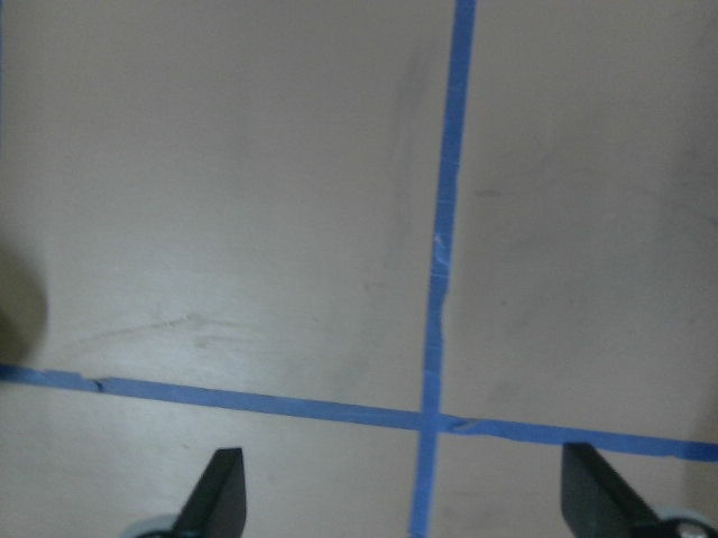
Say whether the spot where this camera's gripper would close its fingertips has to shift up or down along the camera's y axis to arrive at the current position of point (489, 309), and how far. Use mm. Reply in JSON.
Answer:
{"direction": "up", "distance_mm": 38}

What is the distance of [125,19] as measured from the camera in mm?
263

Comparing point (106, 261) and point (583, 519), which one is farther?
point (106, 261)

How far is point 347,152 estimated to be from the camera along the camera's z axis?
0.855 ft

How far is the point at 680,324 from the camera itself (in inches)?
10.09

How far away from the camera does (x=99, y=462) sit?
0.953ft

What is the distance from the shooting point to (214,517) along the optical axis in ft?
0.385

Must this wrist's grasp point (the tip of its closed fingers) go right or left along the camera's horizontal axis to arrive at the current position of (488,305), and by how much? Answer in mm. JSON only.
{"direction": "right", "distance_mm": 52}

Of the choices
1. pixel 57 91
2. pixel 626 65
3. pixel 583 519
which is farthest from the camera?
pixel 57 91

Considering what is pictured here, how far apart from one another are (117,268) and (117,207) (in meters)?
0.032

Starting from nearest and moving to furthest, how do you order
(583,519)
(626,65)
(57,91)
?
(583,519) → (626,65) → (57,91)

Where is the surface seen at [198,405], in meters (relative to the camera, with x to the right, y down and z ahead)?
(-0.088, 0.073, 0.282)

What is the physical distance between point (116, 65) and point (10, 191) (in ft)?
0.292

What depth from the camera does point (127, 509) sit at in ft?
0.958

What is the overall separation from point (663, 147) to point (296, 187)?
179mm

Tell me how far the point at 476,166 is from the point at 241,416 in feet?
0.587

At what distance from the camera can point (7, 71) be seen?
0.271m

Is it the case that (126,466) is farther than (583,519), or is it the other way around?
(126,466)

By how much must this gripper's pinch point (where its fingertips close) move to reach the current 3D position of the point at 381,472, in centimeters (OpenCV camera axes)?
(-0.1, 5.0, 11.7)

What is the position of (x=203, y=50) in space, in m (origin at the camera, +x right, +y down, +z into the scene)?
(-0.079, -0.111, 0.261)

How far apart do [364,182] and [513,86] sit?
0.085 meters

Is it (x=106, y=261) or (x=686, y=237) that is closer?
(x=686, y=237)

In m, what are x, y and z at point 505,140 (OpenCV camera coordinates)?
(0.071, -0.064, 0.254)

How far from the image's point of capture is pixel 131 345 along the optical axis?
28.1cm

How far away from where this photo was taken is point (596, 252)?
0.256 meters

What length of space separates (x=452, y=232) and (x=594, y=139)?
0.080 metres

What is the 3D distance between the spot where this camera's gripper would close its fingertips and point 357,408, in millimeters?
116
